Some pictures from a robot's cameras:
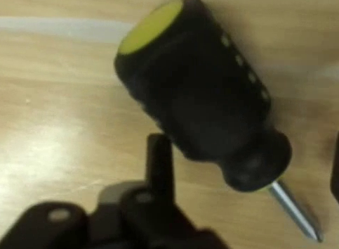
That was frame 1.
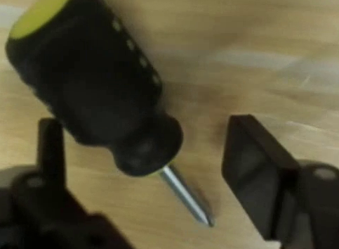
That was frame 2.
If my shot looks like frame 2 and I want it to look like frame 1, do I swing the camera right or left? left
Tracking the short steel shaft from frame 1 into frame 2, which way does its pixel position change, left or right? left
